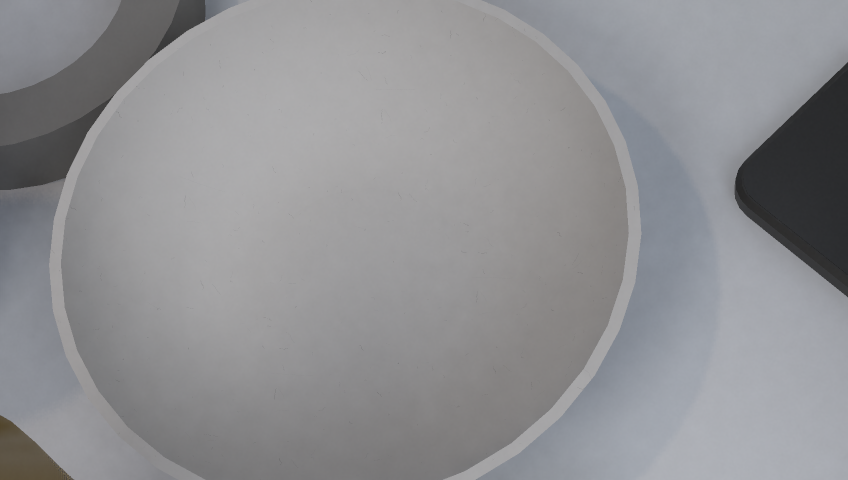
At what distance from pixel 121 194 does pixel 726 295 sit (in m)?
0.161

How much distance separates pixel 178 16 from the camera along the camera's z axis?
0.454 m

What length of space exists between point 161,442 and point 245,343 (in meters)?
0.048

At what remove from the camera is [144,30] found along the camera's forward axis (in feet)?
1.476

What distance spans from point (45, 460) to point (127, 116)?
0.174 m

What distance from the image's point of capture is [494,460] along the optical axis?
14.47 inches

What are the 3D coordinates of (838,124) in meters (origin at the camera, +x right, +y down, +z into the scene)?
(0.111, -0.031, 0.431)

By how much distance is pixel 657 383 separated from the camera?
1.358 ft

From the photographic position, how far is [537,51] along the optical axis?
0.416 m

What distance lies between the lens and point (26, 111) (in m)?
0.442

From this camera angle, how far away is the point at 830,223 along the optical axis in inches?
16.49

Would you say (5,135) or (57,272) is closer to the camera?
(57,272)

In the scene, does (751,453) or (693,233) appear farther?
(693,233)

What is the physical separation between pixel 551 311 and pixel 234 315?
85 millimetres

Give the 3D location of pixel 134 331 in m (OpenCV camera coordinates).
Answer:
(-0.074, 0.023, 0.415)

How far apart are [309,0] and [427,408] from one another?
0.113 m

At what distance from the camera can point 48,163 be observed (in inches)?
17.76

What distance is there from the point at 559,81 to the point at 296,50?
0.075 metres

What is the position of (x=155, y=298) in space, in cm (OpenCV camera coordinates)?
(-7.0, 1.5, 42.4)

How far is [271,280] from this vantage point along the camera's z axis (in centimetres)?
43.4
